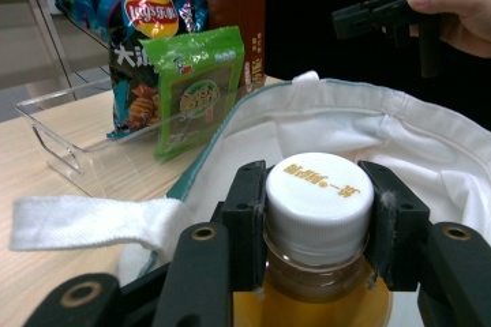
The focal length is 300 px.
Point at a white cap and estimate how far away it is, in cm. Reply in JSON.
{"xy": [318, 185], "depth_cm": 8.4}
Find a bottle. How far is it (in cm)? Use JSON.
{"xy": [322, 289], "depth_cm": 8.1}
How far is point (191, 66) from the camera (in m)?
0.301
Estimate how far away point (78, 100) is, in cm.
37.5
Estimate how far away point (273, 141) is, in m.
0.258
